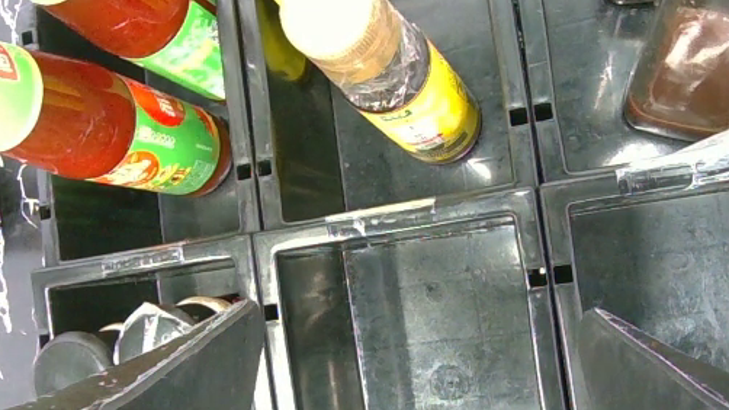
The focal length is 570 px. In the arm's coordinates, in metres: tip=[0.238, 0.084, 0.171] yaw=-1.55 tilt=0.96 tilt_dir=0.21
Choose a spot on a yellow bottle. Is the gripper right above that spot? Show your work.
Yellow bottle: pixel (379, 48)
Where the gripper would land: (495, 306)
Gap right in the picture ≈ -0.014 m
Gap up in the picture ≈ 0.081 m
Picture right, in the arm's axes = (cos(yaw), sin(yaw)) = (cos(-1.55), sin(-1.55)) = (0.021, -1.000)
Picture up, in the arm's axes = (-sin(yaw), cos(yaw)) = (1.000, 0.021)
Move = gap right · picture right + gap up · picture up = -0.014 · (0.021, -1.000) + 0.081 · (1.000, 0.021) = (0.081, 0.016) m
Goal = tip + move = (0.238, 0.084) + (0.081, 0.016) = (0.319, 0.100) m
Distance to move = √(0.081² + 0.016²) = 0.083 m
Lined up (within 0.02 m)? 0.083 ≥ 0.02, so no
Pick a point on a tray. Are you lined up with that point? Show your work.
Tray: pixel (401, 218)
Where the gripper would land: (495, 306)
Gap right in the picture ≈ -0.025 m
Gap up in the picture ≈ 0.037 m
Picture right, in the arm's axes = (cos(yaw), sin(yaw)) = (cos(-1.55), sin(-1.55)) = (0.021, -1.000)
Picture up, in the arm's axes = (-sin(yaw), cos(yaw)) = (1.000, 0.021)
Move = gap right · picture right + gap up · picture up = -0.025 · (0.021, -1.000) + 0.037 · (1.000, 0.021) = (0.036, 0.026) m
Goal = tip + move = (0.238, 0.084) + (0.036, 0.026) = (0.274, 0.110) m
Distance to move = √(0.036² + 0.026²) = 0.044 m
Lined up (within 0.02 m)? 0.044 ≥ 0.02, so no
